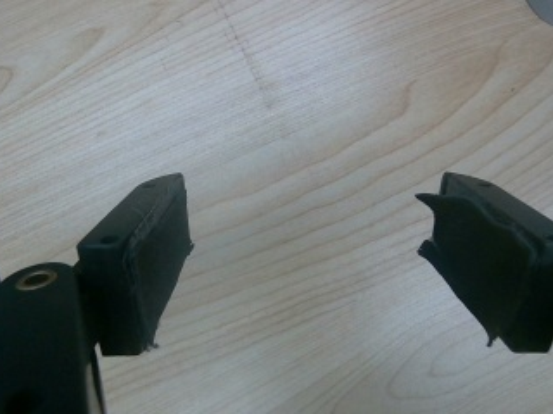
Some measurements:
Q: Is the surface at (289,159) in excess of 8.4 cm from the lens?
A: yes
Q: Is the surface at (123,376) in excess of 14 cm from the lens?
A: yes
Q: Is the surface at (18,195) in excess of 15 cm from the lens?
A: yes
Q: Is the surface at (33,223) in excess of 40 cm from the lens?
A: no
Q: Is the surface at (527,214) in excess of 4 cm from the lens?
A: yes
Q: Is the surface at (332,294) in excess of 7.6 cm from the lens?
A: yes
